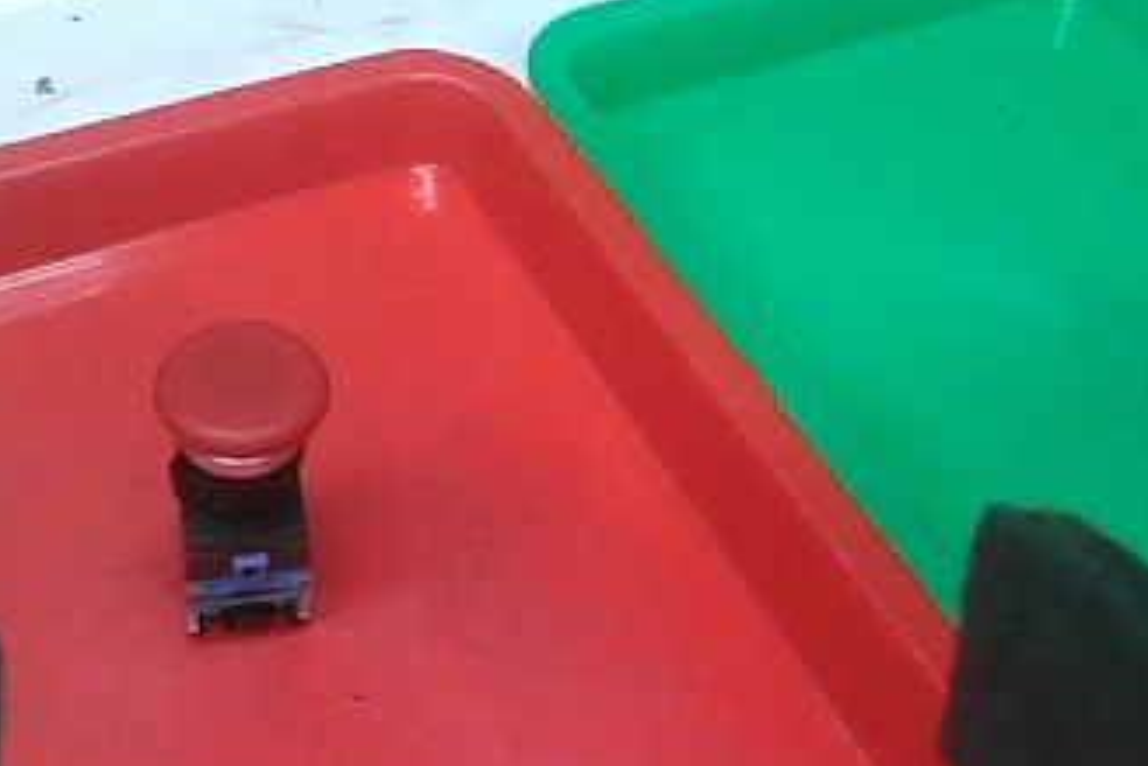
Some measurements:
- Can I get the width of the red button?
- 0.037 meters
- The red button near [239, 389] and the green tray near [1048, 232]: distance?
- 0.295 meters
